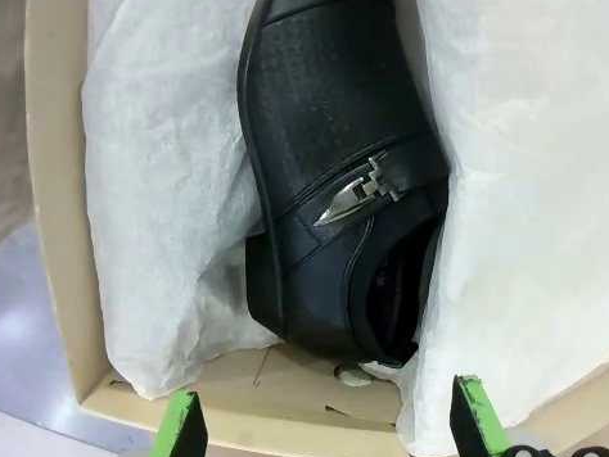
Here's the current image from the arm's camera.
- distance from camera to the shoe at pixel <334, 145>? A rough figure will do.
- 22 cm.
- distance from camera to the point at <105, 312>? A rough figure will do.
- 28 cm.
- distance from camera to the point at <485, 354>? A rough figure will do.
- 21 cm.
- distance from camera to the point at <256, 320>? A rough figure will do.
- 30 cm.
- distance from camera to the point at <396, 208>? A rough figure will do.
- 22 cm.
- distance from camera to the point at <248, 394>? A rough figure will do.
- 29 cm.
